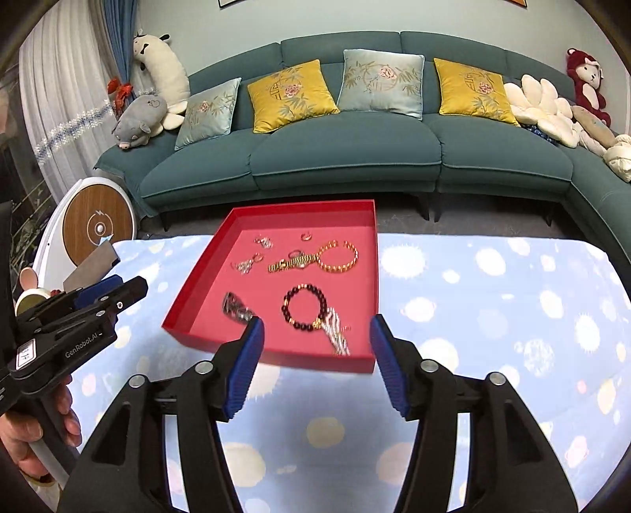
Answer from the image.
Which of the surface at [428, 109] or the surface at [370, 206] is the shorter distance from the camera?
The surface at [370, 206].
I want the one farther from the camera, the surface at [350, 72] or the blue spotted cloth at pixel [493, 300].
The surface at [350, 72].
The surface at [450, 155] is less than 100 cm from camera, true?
Yes.
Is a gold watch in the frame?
Yes.
